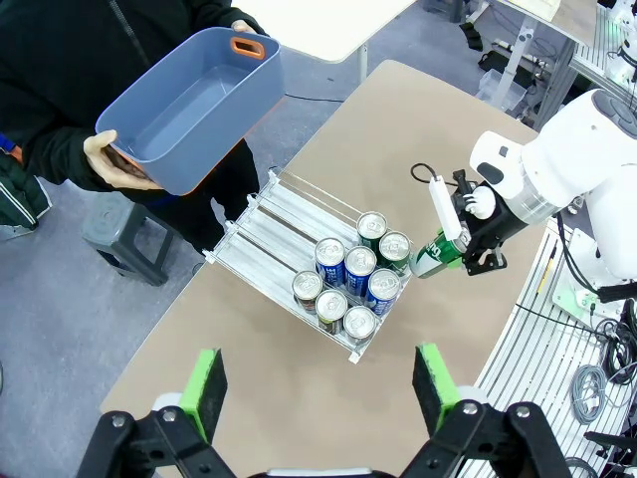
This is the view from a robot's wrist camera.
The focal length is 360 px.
Measured from the camera, the closer of point column 40, row 276 and point column 383, row 304 is point column 383, row 304.
The photo places point column 422, row 312 at a depth of 67 cm.
Between point column 553, row 47 and point column 544, row 209, the one that lies farther from the camera is point column 553, row 47.
The Euclidean distance from point column 422, row 312 to point column 53, row 210 measures 236 cm.
The distance between the lens and point column 53, row 210 is 191 cm.
The distance from the camera to point column 172, row 256 comes out to 174 cm.
As the crow flies, point column 553, row 47 to point column 172, row 256 is 320 cm.
